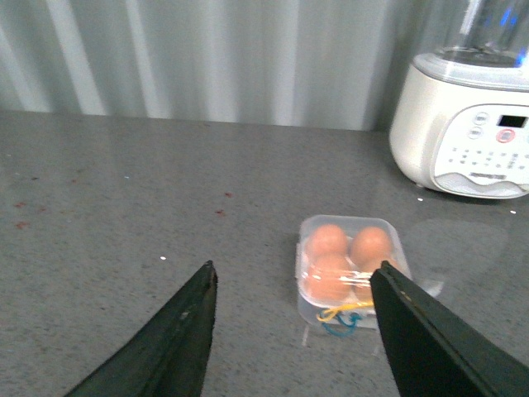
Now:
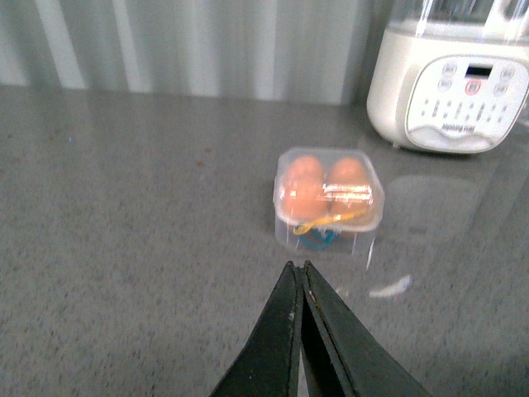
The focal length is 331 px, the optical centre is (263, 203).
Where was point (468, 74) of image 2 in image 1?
[501, 123]
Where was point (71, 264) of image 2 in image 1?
[97, 345]
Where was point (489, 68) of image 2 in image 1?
[523, 117]
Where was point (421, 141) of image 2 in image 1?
[447, 186]
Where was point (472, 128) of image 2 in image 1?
[503, 176]
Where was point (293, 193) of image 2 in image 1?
[317, 276]
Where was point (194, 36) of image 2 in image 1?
[213, 64]
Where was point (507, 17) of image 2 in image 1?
out of view
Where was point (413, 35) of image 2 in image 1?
[442, 78]
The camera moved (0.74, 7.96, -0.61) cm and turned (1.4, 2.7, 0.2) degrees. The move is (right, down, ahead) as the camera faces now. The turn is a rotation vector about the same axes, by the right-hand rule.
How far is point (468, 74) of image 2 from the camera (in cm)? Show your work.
In image 1: (501, 123)
Lens distortion: small
Corrected for the turn = (501, 123) rotated by (-1.4, -2.7, -0.2) degrees = (477, 133)
Shift in y = 133 - 74 = 59 px
Pixels from centre = 133 - 203 = -70 px
Depth = (focal length × move down - pixels from centre × move ahead) / shift = (331 × 7.96 - (-70) × (-0.61)) / 59 = (2634.76 - 42.7) / 59 = 2592.06 / 59 = 43.9 cm
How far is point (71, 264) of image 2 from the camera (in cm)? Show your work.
In image 1: (97, 345)
Lens distortion: small
Corrected for the turn = (97, 345) rotated by (-1.4, -2.7, -0.2) degrees = (76, 359)
Shift in y = 359 - 264 = 95 px
Pixels from centre = 359 - 203 = 156 px
Depth = (focal length × move down - pixels from centre × move ahead) / shift = (331 × 7.96 - 156 × (-0.61)) / 95 = (2634.76 - (-95.16)) / 95 = 2729.92 / 95 = 28.7 cm
